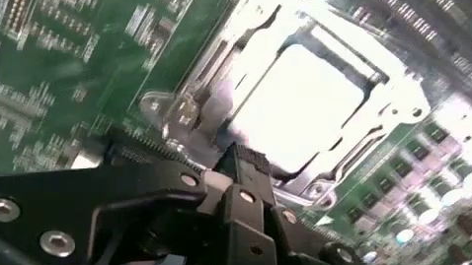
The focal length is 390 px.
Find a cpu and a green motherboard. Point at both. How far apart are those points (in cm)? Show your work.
Cpu: pixel (301, 103), depth ≈ 15.1 cm
Green motherboard: pixel (90, 35), depth ≈ 13.9 cm
Gap in the image plane ≈ 8.1 cm
Depth gap = 15.1 − 13.9 = 1.2 cm
Straight-line distance = √(gap in the image plane² + depth gap²) = √(8.1² + 1.2²) = 8.2 cm
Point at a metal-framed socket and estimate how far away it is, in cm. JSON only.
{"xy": [198, 65], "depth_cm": 14.4}
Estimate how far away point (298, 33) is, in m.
0.138
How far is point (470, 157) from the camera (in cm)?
18.1
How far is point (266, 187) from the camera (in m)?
0.139
